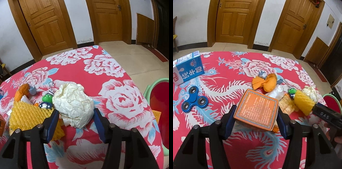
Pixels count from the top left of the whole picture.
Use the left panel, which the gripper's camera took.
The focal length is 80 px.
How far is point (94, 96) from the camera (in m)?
0.15
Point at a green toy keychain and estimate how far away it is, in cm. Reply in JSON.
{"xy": [47, 98], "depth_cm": 14.5}
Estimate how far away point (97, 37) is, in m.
1.32
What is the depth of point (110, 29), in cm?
130.7
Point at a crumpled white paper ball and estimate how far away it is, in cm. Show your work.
Position in the image: (73, 104)
Edge pixels: (59, 113), (88, 96)
Span in the image = sqrt((88 - 59)^2 + (113 - 96)^2) = 34 px
True span ≈ 4.5 cm
Depth = focal length * true span / span in the image = 80 * 4.5 / 34 = 10.6 cm
